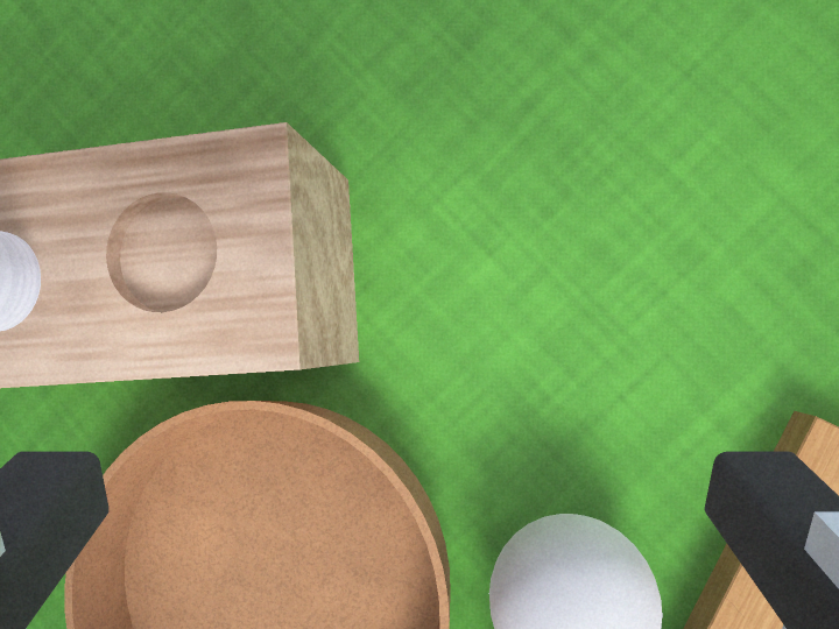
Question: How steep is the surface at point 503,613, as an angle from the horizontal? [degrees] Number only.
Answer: 55

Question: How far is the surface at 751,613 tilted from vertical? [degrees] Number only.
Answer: 90

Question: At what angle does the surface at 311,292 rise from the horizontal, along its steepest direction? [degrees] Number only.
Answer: 90

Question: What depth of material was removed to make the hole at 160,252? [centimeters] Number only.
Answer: 0.6

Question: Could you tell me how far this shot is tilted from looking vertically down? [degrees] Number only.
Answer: 10

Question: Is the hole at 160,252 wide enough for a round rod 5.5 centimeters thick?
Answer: no

